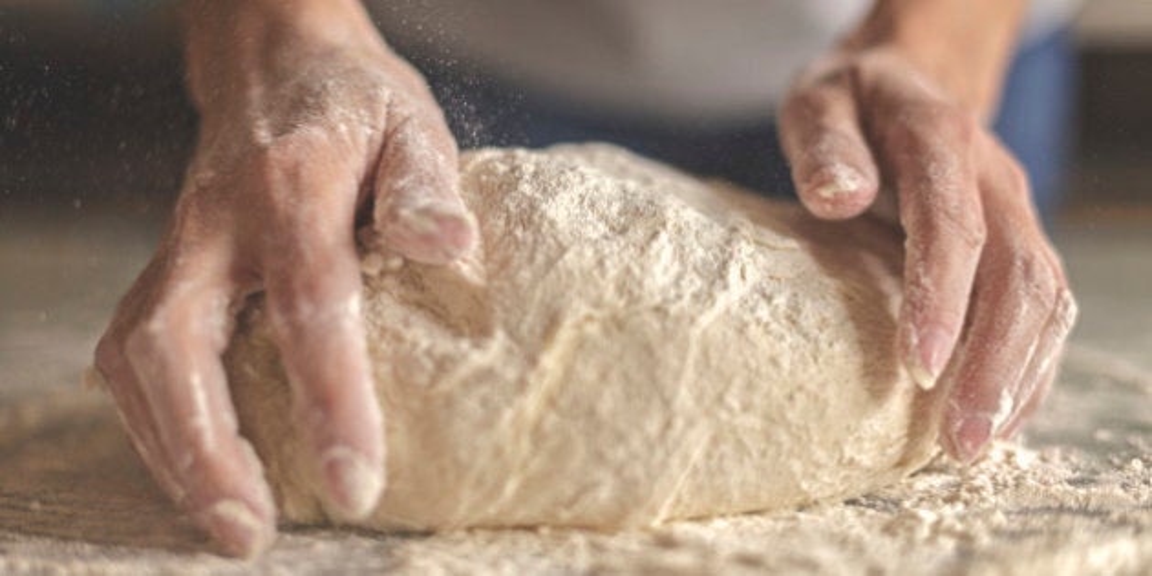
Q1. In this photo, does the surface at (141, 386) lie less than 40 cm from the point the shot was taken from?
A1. no

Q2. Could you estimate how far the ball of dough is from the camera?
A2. 57.2 cm

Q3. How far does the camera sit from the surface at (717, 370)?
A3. 58.2 cm

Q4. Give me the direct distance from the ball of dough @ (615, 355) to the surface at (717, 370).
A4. 3.6 cm

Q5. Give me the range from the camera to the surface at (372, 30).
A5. 65.6 cm

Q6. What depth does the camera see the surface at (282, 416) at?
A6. 58.5 cm

